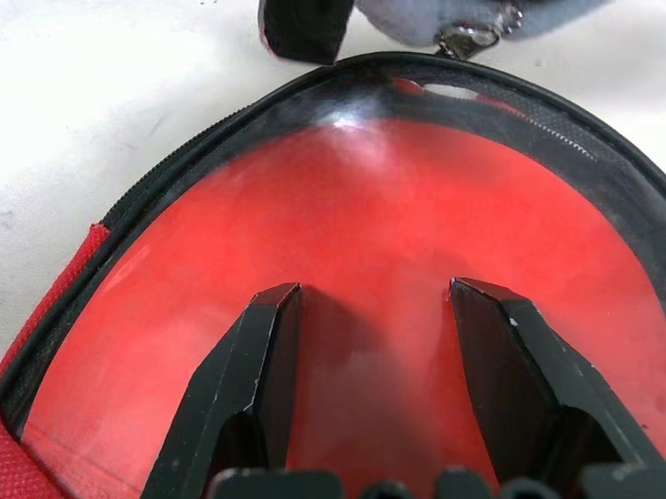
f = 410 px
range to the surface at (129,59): 0.147 m
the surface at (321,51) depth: 0.097 m
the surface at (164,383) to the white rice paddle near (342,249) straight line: white rice paddle not visible
